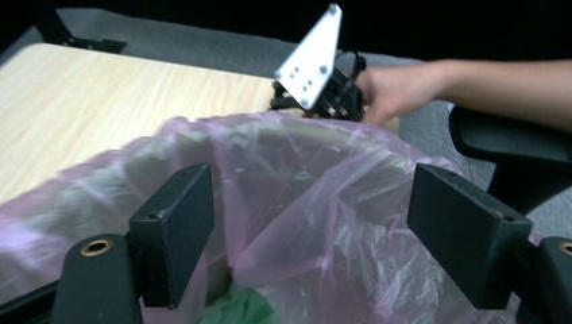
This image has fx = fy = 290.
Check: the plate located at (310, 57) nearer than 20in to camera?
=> yes
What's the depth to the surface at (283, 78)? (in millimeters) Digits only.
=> 271
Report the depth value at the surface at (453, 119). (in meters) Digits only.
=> 0.345
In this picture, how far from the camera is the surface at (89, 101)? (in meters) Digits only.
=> 0.411
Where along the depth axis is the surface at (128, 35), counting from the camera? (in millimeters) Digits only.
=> 1595
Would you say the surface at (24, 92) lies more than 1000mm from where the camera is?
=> no
